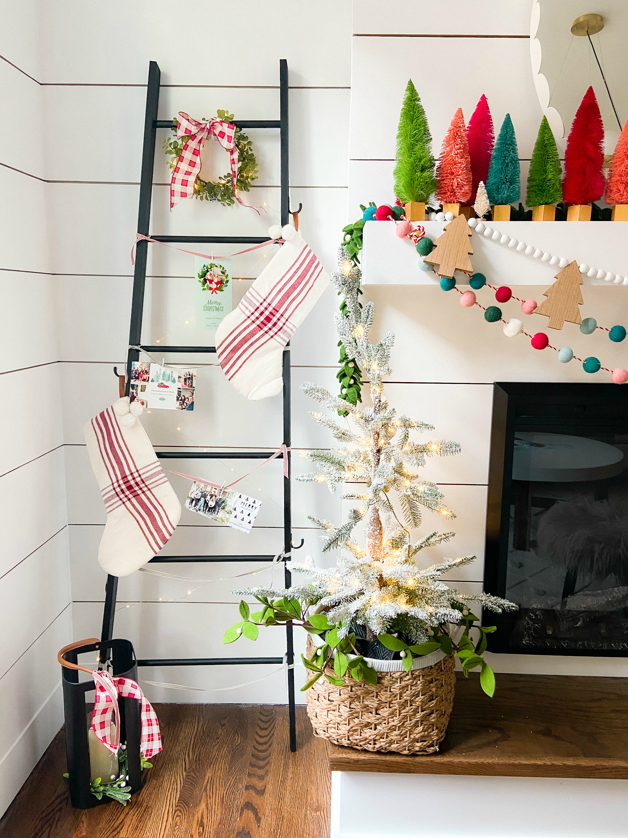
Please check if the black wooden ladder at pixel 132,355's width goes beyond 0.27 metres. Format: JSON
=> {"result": true}
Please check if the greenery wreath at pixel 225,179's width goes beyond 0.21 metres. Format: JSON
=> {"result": true}
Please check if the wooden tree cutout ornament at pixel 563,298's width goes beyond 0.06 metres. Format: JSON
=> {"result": true}
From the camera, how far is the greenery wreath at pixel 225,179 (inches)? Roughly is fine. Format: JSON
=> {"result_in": 87}
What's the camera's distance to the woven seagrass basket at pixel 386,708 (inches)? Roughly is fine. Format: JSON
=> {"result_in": 76}
